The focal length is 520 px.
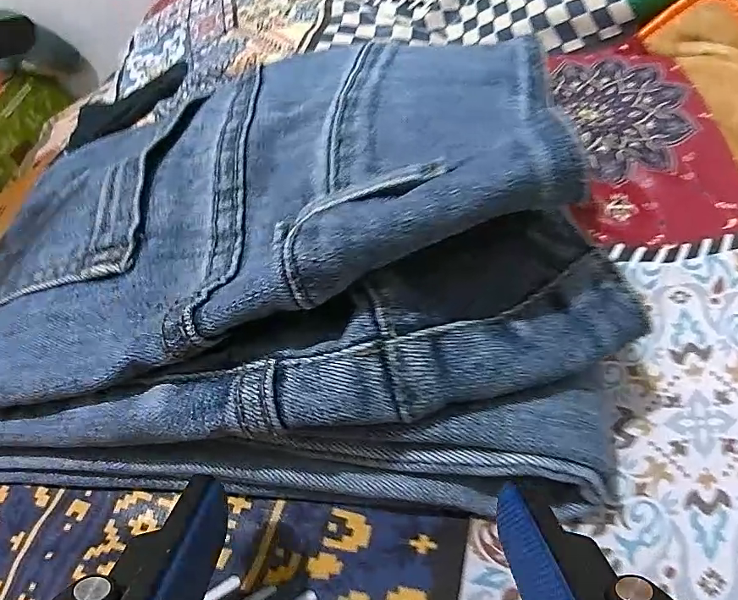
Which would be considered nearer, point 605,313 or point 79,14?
point 605,313

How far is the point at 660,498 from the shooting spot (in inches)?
5.11

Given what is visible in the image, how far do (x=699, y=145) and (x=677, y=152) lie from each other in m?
0.013

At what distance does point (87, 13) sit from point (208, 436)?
71.15 inches

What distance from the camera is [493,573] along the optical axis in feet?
0.388

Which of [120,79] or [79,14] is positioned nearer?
[120,79]

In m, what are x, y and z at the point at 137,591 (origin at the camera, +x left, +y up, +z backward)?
(0.037, -0.045, -0.067)

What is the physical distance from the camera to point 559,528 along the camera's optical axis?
8.5 cm

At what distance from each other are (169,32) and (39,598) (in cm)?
74.4

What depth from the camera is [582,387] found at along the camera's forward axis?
125mm

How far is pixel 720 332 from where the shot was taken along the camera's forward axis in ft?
0.512

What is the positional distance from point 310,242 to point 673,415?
12.6 cm

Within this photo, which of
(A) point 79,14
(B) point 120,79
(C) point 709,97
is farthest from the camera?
(A) point 79,14

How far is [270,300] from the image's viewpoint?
11.7 cm

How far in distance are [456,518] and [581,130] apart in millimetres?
209

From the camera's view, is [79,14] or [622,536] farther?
[79,14]

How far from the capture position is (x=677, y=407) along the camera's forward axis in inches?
5.81

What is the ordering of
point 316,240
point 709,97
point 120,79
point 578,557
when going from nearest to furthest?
point 578,557 → point 316,240 → point 709,97 → point 120,79

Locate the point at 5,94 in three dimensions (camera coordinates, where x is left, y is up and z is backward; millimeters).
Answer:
(1163, 710, -1301)

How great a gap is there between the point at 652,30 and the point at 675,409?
269 mm

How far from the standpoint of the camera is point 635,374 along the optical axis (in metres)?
0.162

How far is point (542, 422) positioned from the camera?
118 mm

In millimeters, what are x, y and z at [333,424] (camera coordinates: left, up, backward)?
(8, -29, -121)
